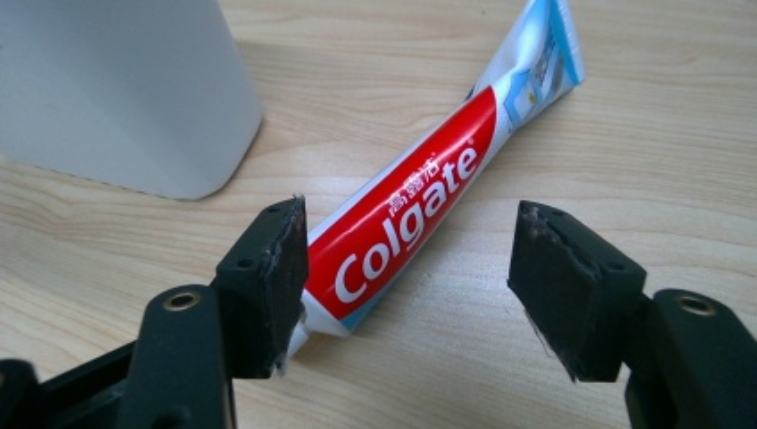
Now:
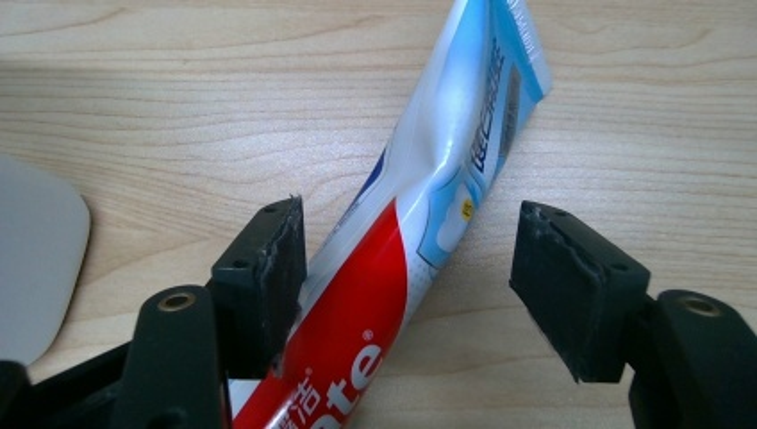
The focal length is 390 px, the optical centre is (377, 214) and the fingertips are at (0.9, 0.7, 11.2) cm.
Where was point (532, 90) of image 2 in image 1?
[572, 74]
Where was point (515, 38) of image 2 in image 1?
[563, 34]
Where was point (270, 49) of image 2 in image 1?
[393, 44]
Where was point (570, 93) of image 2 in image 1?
[597, 83]
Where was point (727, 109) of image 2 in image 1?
[708, 101]
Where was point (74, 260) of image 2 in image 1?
[244, 143]
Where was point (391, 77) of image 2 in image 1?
[474, 65]
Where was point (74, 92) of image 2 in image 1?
[258, 55]
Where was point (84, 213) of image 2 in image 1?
[258, 117]
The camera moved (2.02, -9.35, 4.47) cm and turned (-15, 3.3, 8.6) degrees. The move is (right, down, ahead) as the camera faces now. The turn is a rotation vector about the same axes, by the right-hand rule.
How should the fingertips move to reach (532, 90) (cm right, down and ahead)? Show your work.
In image 1: (572, 74)
Lens distortion: small
Without the rotation = (572, 74) rotated by (15, -3.3, -8.6) degrees = (538, -82)
Shift in y = -82 - 90 = -172 px
Pixels from centre = -82 - 214 = -296 px
Depth = (focal length * move down - pixels from centre * move ahead) / shift = (390 * (-9.35) - (-296) * 4.47) / (-172) = (-3646.5 - (-1323.12)) / (-172) = -2323.38 / (-172) = 13.5 cm
Right of the camera = (x - centre x) * depth / focal length = (532 - 377) * 13.5 / 390 = 5.4 cm
Down from the camera = (y - centre y) * depth / focal length = (90 - 214) * 13.5 / 390 = -4.3 cm
From the fingertips = (right, down, depth) - fingertips = (5.4, -4.3, 13.5) - (0.9, 0.7, 11.2) = (4.5, -5.0, 2.3) cm
Between the fingers? no
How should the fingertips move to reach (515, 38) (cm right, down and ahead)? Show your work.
In image 1: (563, 34)
Lens distortion: small
Without the rotation = (563, 34) rotated by (15, -3.3, -8.6) degrees = (526, -134)
Shift in y = -134 - 38 = -172 px
Pixels from centre = -134 - 214 = -348 px
Depth = (focal length * move down - pixels from centre * move ahead) / shift = (390 * (-9.35) - (-348) * 4.47) / (-172) = (-3646.5 - (-1555.56)) / (-172) = -2090.94 / (-172) = 12.2 cm
Right of the camera = (x - centre x) * depth / focal length = (515 - 377) * 12.2 / 390 = 4.3 cm
Down from the camera = (y - centre y) * depth / focal length = (38 - 214) * 12.2 / 390 = -5.5 cm
From the fingertips = (right, down, depth) - fingertips = (4.3, -5.5, 12.2) - (0.9, 0.7, 11.2) = (3.4, -6.2, 1.0) cm
Between the fingers? no
